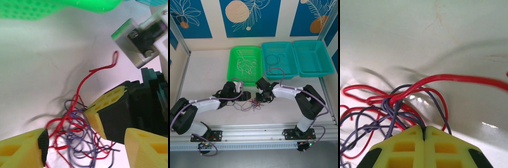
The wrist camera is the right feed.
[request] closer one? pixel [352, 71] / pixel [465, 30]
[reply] pixel [465, 30]
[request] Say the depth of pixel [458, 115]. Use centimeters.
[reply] 9.6
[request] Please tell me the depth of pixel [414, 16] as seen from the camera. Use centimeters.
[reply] 8.6
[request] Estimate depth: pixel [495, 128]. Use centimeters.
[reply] 8.9
